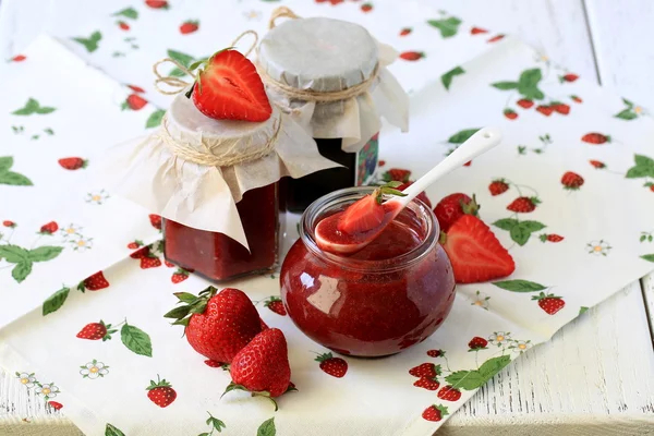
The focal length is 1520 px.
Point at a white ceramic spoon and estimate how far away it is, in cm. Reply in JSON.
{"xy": [415, 189], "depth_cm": 71.8}
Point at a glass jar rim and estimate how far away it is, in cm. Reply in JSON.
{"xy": [360, 264], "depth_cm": 69.7}
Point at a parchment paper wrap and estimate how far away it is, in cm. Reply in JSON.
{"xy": [201, 181], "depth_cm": 73.3}
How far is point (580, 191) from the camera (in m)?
0.856
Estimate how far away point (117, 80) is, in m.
0.929
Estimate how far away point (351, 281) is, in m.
0.700
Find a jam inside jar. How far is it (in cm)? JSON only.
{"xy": [370, 281], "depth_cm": 70.0}
